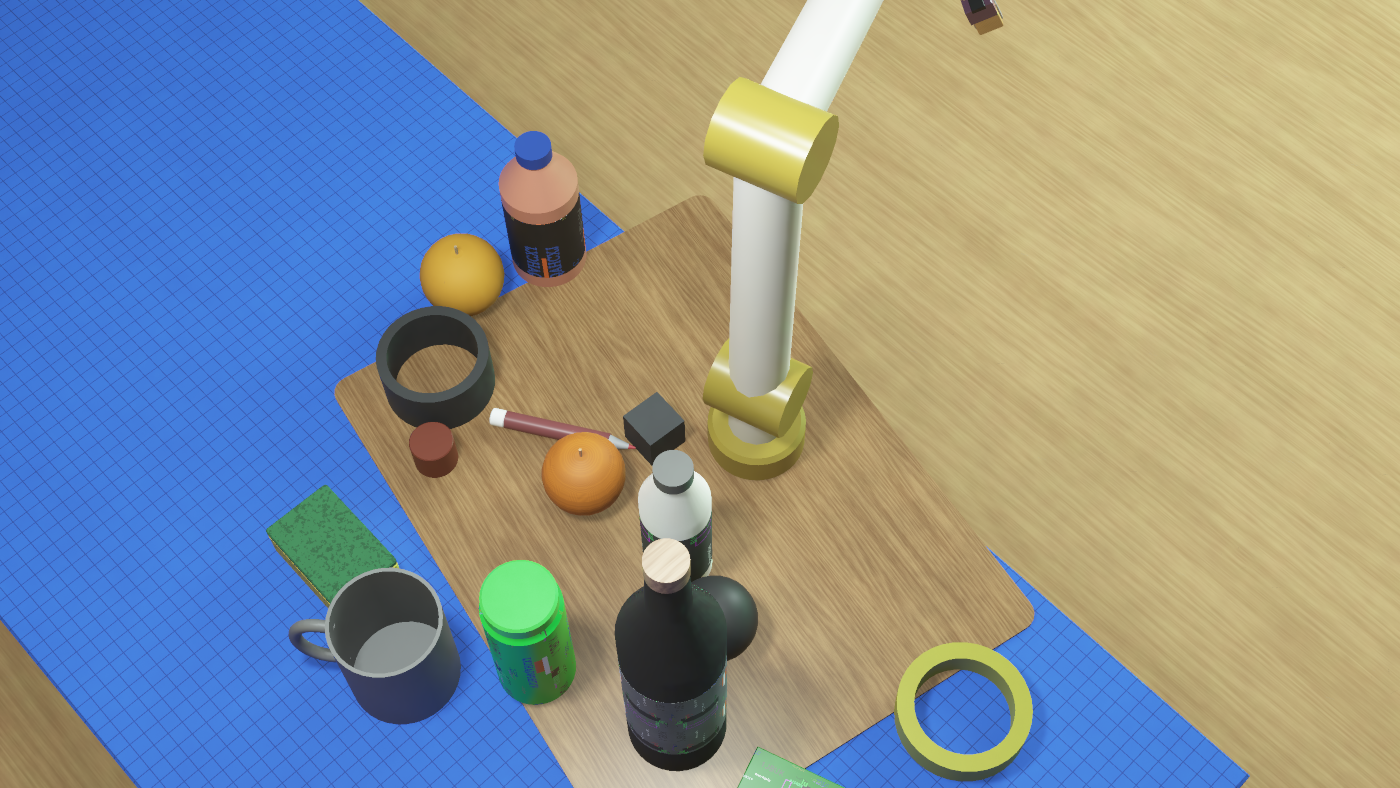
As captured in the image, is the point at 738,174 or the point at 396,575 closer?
the point at 738,174

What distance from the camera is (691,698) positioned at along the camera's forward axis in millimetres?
1193

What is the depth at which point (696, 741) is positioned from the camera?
1.27 m

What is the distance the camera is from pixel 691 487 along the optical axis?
4.209 feet

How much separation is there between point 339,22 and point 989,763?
37.00 inches

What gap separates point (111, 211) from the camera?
5.225 ft

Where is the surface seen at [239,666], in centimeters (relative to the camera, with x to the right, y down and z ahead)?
(-36.1, 21.4, 137.3)

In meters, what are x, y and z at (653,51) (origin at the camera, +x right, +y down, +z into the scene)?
(-0.076, -0.563, 2.880)

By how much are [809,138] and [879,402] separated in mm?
1478

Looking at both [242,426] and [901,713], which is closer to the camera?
[901,713]

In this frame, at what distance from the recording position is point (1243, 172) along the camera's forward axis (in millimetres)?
2744

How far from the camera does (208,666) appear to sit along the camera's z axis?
1.37 meters

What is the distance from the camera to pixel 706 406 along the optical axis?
4.860 ft

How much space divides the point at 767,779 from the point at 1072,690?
255 mm

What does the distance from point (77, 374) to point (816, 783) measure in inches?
28.59

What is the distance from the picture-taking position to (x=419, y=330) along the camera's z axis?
4.881 ft
